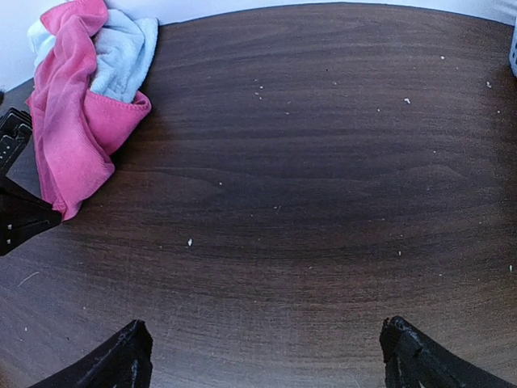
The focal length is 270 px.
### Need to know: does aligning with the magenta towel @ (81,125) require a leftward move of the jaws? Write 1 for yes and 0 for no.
1

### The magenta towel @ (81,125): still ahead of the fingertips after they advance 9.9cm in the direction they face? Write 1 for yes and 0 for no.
1

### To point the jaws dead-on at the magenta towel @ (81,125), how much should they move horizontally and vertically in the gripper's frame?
left by 15.3cm, up by 6.2cm

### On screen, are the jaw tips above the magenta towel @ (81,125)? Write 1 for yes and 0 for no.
0

